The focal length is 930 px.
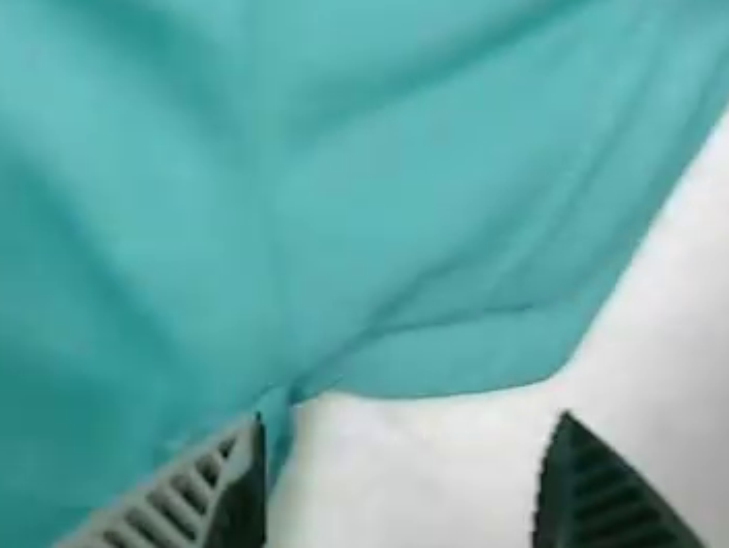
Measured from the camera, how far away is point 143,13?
6.77 inches

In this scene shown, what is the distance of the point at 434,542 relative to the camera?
0.223 metres

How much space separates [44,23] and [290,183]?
56mm

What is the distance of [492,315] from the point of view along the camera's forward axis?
0.655ft

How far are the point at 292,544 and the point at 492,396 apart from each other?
0.061 meters

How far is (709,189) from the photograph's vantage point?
19.0 cm

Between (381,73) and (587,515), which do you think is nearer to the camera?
(587,515)

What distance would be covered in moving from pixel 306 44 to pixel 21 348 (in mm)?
89

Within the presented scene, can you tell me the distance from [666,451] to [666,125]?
0.076 metres

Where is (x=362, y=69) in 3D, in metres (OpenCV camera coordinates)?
(0.000, -0.039, 0.178)

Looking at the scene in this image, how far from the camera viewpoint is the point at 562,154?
18.6 centimetres

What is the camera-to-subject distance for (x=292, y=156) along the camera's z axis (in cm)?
18.5

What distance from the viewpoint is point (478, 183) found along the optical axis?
18.8cm

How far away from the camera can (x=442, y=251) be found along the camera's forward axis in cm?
19.4

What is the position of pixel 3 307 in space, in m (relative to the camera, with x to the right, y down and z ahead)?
(-0.076, 0.007, 0.193)

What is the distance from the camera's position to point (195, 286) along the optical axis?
0.192 metres

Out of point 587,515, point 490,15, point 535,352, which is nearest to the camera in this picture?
point 587,515

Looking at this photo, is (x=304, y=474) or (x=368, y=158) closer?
(x=368, y=158)

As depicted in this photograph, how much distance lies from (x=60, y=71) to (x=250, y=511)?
0.100 meters

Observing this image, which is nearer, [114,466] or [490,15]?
[490,15]

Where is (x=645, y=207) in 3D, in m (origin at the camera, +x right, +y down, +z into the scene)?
(0.056, -0.013, 0.191)

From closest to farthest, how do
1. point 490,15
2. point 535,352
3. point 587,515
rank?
point 587,515
point 490,15
point 535,352

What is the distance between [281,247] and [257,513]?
0.079 meters
